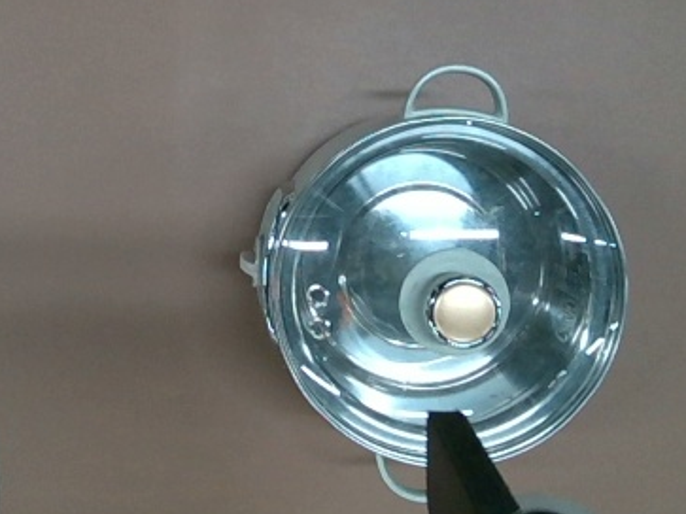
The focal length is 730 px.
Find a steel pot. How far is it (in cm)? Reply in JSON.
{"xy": [433, 265], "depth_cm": 46.5}
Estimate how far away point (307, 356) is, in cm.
50.6
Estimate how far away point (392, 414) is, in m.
0.529
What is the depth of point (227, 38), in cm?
62.8
